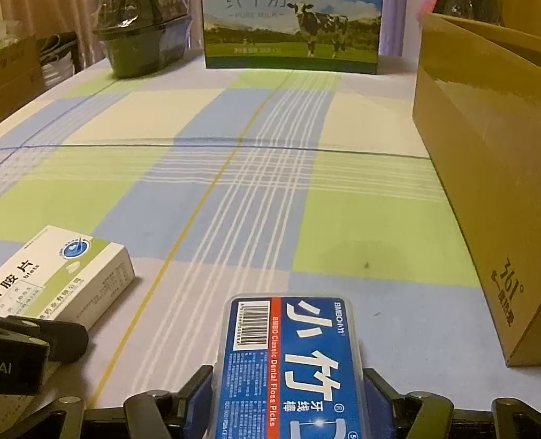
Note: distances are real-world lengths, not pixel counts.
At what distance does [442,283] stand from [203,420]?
0.162 meters

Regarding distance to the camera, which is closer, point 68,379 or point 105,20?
point 68,379

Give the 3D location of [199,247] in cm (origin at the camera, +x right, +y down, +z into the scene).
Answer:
(-4.4, 1.7, 24.5)

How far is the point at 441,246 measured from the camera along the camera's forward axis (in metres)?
0.242

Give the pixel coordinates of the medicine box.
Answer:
(64,275)

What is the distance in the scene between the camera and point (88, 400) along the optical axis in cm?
15.4

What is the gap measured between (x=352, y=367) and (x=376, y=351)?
62 millimetres

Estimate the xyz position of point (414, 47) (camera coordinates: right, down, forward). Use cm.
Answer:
(45.4, -57.2, 116.2)

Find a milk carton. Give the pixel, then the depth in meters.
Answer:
(291, 13), 0.541 meters

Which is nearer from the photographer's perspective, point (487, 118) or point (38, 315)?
point (38, 315)

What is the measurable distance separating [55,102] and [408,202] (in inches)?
21.29

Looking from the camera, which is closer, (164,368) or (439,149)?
(164,368)

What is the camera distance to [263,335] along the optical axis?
133 millimetres

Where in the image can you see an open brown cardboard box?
[530,189]

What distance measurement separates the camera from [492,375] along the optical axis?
15.9 centimetres

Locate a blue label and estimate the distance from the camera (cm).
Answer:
[291, 382], 11.6 cm

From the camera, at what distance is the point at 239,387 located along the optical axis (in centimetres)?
11.5

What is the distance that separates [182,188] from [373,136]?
7.59 inches

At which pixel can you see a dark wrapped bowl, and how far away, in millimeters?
[139, 29], 549 millimeters

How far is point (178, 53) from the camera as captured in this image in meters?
0.675

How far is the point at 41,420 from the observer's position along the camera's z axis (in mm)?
71

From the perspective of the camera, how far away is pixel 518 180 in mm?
166
